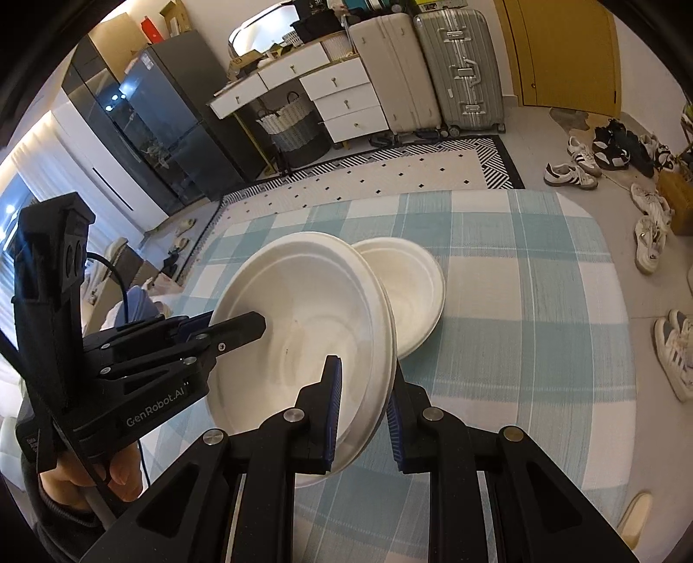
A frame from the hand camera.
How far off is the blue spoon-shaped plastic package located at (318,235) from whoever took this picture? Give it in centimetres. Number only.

Blue spoon-shaped plastic package not visible.

For this image, determine the depth of the spot at pixel (325,225). Give it in centimetres. Number only.

37.6

What depth would a depth sensor at the camera report for the large bowl located at (302,312)? Give it in centimetres. Number only.

16.9

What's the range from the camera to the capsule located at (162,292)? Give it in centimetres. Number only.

Not in the image.

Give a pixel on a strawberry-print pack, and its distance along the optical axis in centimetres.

Not in the image.

